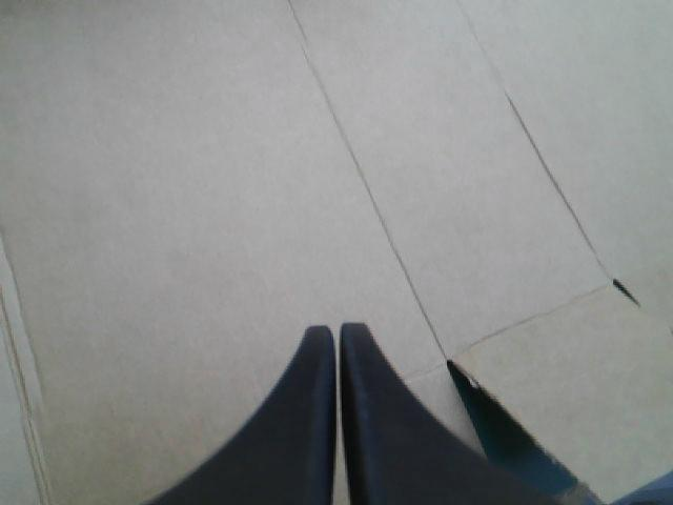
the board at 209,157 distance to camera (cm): 24.0
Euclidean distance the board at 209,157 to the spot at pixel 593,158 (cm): 19.3
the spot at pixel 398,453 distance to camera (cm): 6.8
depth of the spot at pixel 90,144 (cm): 23.3
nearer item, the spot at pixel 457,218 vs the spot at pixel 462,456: spot at pixel 462,456
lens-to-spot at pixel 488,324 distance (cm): 23.3
